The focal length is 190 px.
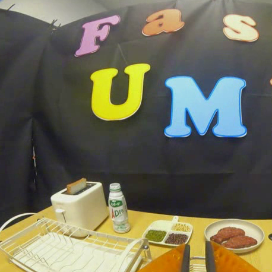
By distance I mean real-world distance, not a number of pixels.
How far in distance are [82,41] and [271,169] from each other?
1.303 metres

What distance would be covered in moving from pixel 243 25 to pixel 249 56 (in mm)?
235

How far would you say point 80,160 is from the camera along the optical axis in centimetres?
98.4

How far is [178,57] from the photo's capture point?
2.746 ft

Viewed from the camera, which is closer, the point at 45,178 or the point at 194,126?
the point at 194,126

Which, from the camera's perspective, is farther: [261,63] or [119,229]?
[261,63]

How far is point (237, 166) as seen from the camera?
73.3 centimetres

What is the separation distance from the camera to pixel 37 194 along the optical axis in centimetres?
107.6

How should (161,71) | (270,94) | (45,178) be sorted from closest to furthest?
(270,94) → (161,71) → (45,178)

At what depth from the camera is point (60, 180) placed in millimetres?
1025

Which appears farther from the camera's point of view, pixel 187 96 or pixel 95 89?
pixel 95 89

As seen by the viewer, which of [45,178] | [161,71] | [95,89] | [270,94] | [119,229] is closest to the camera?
[119,229]

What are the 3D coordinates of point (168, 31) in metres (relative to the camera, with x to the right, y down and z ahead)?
(0.107, -0.619, 0.861)

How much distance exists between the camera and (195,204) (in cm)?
78.9

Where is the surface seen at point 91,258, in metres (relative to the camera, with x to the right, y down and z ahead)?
(-0.163, 0.382, 0.450)

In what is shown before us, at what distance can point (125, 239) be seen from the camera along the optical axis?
17.74 inches

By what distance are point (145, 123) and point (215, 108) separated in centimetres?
31.1

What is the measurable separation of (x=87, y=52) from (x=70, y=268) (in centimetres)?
111.9

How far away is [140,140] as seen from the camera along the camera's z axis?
0.880m

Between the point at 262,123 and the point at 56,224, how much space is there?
0.919 m

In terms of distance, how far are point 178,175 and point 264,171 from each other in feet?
1.274

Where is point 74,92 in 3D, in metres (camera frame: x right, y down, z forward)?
(-0.352, -0.276, 1.009)

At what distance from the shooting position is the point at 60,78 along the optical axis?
104.9 centimetres
